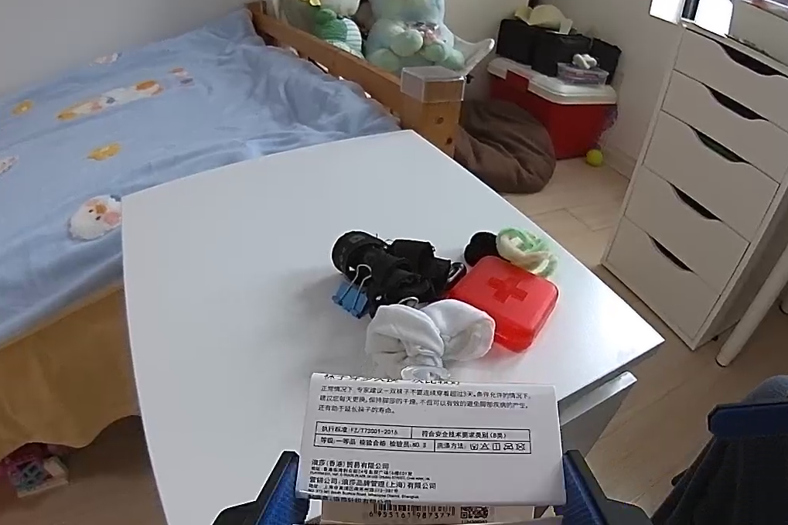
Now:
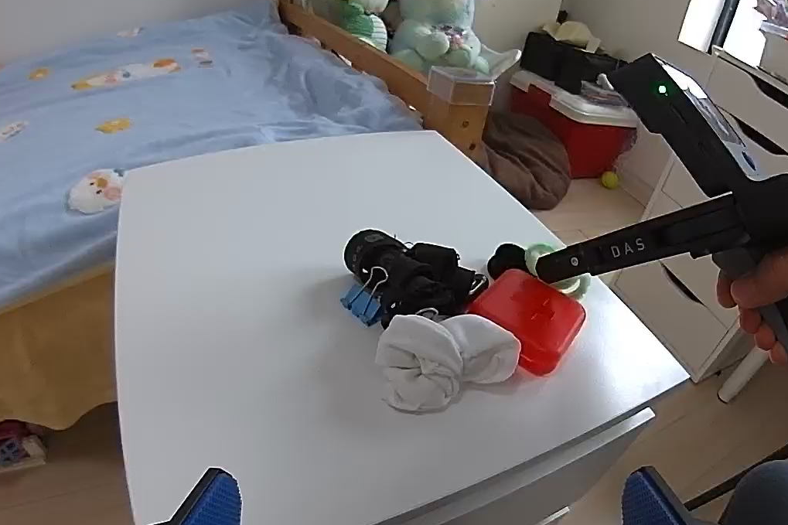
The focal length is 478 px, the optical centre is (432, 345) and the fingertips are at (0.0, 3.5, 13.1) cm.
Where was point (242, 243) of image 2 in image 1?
[237, 255]
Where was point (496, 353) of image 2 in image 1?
[472, 332]
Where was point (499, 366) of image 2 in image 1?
[477, 344]
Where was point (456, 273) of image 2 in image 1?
[432, 264]
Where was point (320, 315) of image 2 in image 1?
[313, 312]
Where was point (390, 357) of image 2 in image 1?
[377, 344]
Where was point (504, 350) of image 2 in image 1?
[480, 329]
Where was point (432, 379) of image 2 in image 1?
[417, 360]
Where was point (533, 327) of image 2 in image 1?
[508, 307]
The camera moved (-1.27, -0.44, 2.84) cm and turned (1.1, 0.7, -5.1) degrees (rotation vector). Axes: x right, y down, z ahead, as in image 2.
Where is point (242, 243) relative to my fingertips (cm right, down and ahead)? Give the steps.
Same point in image 1: (237, 255)
Lens distortion: too large to triangulate
Depth by eye: about 31.6 cm
Right of the camera: about -13.5 cm
Down from the camera: about -7.3 cm
Offset = (right, down, depth) - fingertips = (-13.5, -7.3, 31.6) - (0.0, 3.5, 13.1) = (-13.5, -10.8, 18.5) cm
Between the fingers? no
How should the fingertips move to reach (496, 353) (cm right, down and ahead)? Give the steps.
Same point in image 1: (472, 332)
Lens distortion: small
With the camera's turn undone = (472, 332) rotated by (-1.1, -0.7, 5.1) degrees = (467, 345)
Disparity in x = 467 - 496 = -29 px
Pixels from centre = 467 - 432 = 35 px
Depth = (focal length * move right - pixels from centre * move ahead) / disparity = (478 * (-1.27) - 35 * 2.84) / (-29) = (-607.06 - 99.4) / (-29) = -706.46 / (-29) = 24.4 cm
Right of the camera = (x - centre x) * depth / focal length = (496 - 432) * 24.4 / 478 = 3.3 cm
Down from the camera = (y - centre y) * depth / focal length = (353 - 345) * 24.4 / 478 = 0.4 cm
Offset = (right, down, depth) - fingertips = (3.3, 0.4, 24.4) - (0.0, 3.5, 13.1) = (3.3, -3.1, 11.3) cm
Between the fingers? no
